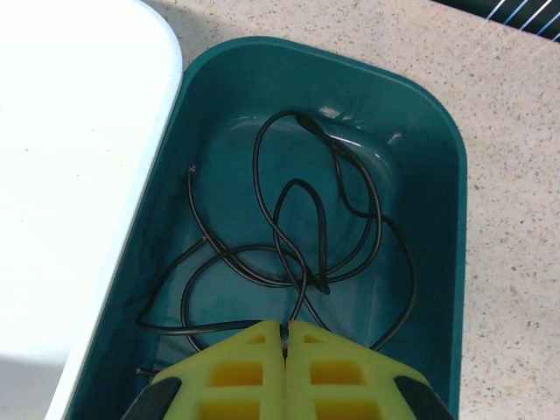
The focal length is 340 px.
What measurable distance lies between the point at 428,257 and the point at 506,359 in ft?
0.353

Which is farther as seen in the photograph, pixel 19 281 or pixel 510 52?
pixel 510 52

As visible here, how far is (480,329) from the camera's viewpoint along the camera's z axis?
0.234 m

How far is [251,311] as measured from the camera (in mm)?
209

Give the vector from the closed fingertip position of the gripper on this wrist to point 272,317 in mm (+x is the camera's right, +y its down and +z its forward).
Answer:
(-7, 29, 117)

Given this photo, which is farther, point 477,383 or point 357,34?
point 357,34

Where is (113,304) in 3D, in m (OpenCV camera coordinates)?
(-0.072, 0.039, 0.145)

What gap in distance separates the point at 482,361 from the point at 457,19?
30.1cm

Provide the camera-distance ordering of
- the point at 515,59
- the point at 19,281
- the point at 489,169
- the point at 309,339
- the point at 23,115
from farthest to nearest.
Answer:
the point at 515,59, the point at 489,169, the point at 23,115, the point at 19,281, the point at 309,339

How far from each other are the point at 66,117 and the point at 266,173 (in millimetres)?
136

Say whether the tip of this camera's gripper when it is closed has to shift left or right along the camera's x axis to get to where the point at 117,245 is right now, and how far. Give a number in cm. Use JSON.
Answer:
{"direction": "left", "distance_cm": 7.0}

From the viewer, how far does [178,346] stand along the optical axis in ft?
0.640

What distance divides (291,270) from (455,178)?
0.358 ft

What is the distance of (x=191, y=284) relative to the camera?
0.670 feet

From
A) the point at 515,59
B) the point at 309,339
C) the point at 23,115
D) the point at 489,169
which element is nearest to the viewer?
the point at 309,339

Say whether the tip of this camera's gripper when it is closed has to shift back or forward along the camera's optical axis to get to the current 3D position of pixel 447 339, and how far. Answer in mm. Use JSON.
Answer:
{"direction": "forward", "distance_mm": 70}

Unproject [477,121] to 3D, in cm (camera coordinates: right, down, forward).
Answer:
(16.7, -7.8, 28.8)

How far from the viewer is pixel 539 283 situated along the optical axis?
0.253m

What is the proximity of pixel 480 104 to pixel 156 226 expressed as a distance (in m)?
0.284

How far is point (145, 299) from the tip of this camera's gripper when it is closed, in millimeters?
119

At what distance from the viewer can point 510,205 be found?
0.883 feet

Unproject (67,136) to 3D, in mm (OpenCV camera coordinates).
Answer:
(-138, -49, 219)

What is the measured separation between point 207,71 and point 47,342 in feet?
0.565

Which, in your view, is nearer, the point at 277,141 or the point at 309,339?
the point at 309,339

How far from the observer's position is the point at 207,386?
0.062 meters

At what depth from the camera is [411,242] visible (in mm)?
215

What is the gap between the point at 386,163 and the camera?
0.248 meters
